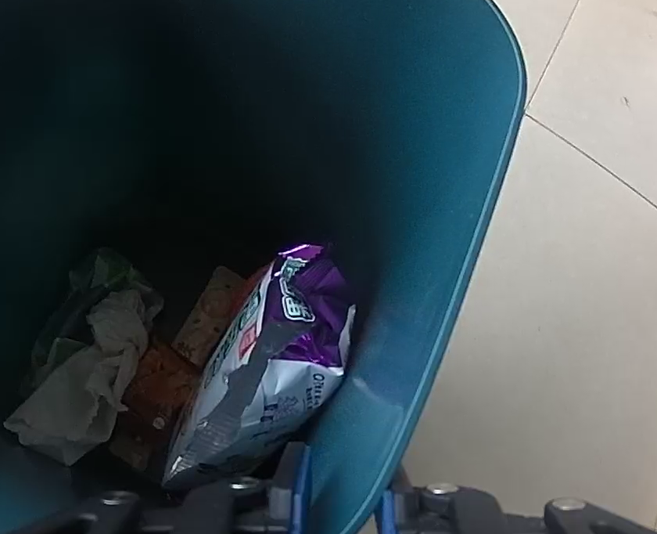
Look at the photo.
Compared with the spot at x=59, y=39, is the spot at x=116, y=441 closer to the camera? no
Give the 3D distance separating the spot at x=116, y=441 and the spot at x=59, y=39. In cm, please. 24.0
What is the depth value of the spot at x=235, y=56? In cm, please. 24.4
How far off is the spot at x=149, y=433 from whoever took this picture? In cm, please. 33.8
